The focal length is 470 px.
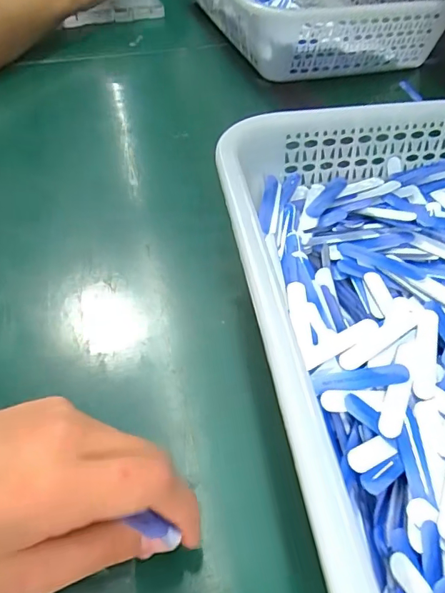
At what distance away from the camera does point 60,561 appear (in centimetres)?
18.5

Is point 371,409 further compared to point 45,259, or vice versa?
point 45,259

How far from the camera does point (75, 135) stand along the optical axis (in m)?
0.460

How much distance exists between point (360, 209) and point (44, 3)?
0.514m

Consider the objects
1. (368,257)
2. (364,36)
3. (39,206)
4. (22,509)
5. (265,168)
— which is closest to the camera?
(22,509)

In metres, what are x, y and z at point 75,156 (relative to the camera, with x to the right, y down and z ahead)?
(-0.136, -0.130, 0.433)

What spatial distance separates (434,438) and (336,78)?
1.453ft

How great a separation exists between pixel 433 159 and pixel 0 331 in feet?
1.051

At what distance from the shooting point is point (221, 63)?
57.6 centimetres

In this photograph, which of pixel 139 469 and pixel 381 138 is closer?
pixel 139 469

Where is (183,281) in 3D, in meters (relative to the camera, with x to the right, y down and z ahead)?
(-0.028, -0.011, 0.337)

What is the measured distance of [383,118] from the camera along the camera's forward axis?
318mm

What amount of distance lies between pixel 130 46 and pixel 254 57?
0.587 feet

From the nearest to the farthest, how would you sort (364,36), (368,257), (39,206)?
(368,257), (39,206), (364,36)

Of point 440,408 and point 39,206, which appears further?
point 39,206

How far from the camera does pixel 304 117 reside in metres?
0.310

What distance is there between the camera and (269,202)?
31.1 cm

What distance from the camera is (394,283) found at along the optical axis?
27.5cm

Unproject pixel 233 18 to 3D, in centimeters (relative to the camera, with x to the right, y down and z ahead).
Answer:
(1.2, -32.3, 53.9)

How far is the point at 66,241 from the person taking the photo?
0.362 m

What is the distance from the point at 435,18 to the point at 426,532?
0.519 meters

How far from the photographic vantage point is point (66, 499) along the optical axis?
0.171m

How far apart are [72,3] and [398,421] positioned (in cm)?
64.0
